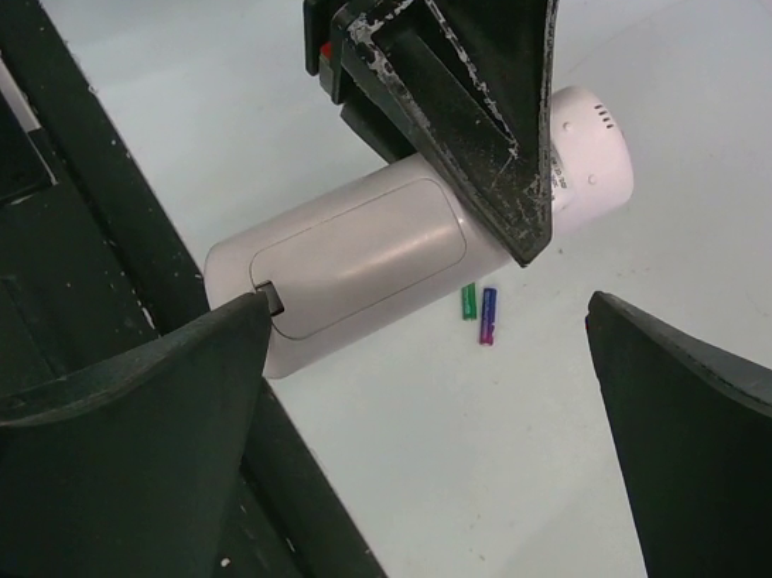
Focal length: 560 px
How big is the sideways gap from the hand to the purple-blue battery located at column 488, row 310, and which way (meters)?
0.044 m right, more or less.
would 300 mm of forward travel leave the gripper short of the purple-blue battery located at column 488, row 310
No.
